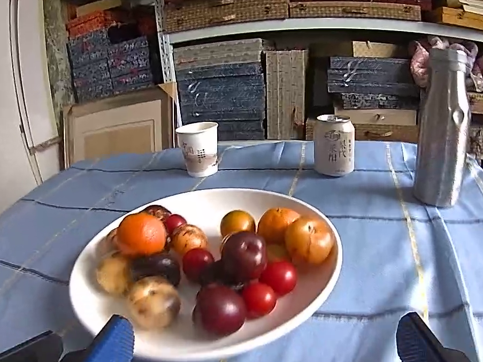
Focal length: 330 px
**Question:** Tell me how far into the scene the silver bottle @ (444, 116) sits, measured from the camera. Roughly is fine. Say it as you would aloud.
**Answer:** thirty-five centimetres

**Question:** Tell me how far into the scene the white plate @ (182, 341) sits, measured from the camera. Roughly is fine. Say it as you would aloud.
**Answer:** twenty-four centimetres

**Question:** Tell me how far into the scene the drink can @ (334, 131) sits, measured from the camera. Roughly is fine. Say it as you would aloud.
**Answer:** forty-seven centimetres

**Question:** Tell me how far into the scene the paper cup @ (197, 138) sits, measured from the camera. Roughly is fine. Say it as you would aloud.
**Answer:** fifty-two centimetres

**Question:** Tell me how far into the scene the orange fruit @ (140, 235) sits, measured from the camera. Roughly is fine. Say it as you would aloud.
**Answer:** twenty-six centimetres

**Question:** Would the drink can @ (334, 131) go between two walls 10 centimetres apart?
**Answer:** yes

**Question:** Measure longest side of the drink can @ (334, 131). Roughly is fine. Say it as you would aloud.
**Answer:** ten centimetres

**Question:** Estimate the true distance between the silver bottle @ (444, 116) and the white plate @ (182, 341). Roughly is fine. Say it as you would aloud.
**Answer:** thirty-eight centimetres

